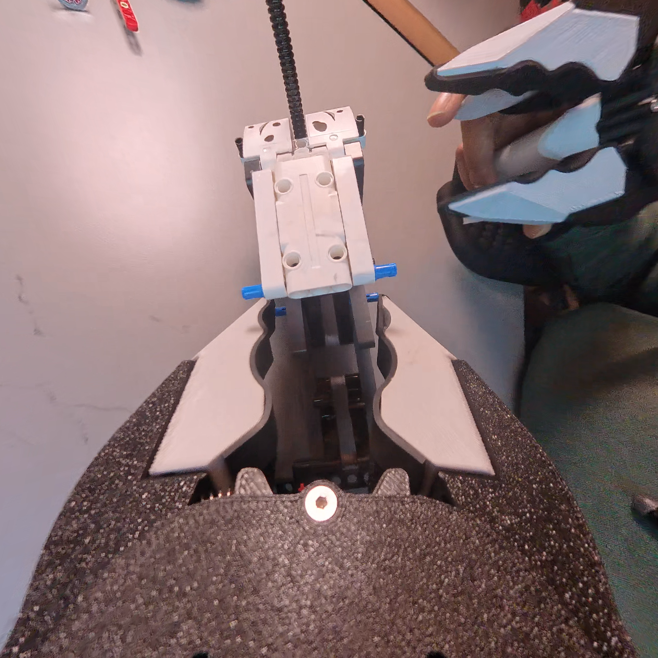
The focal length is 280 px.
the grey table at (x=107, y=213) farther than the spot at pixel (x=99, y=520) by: 10.5 centimetres
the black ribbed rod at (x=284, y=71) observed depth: 11.1 centimetres
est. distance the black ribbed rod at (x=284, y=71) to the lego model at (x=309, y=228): 6.8 centimetres
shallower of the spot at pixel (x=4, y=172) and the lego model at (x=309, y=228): The lego model at (x=309, y=228)
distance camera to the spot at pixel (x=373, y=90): 34.2 centimetres
